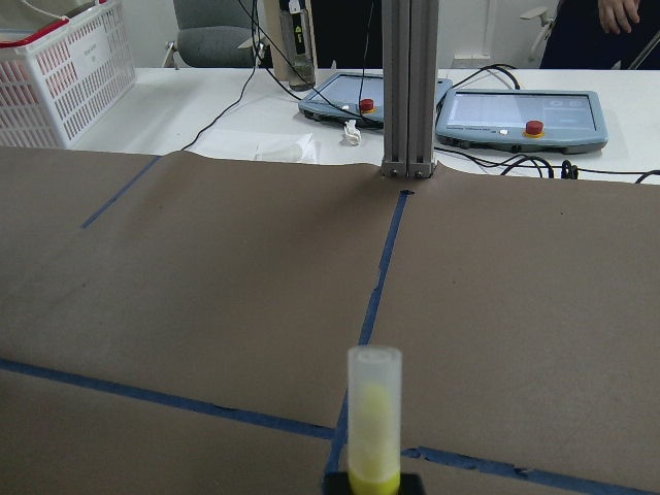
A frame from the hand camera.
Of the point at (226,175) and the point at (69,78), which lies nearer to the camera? It's the point at (226,175).
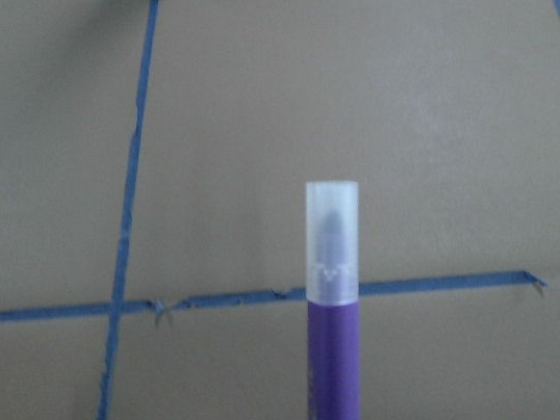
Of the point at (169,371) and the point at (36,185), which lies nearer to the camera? It's the point at (169,371).
